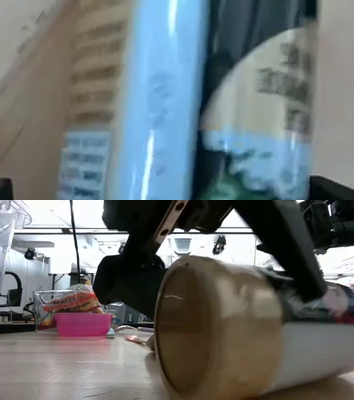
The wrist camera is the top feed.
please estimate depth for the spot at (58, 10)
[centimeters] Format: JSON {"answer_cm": 12.9}
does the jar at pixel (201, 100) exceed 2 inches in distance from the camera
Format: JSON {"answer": true}
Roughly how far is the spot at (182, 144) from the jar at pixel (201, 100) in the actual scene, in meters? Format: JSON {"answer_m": 0.009}
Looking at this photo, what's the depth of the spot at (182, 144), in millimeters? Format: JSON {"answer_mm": 80}
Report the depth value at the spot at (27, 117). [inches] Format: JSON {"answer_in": 4.8}
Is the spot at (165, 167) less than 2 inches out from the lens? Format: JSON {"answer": false}
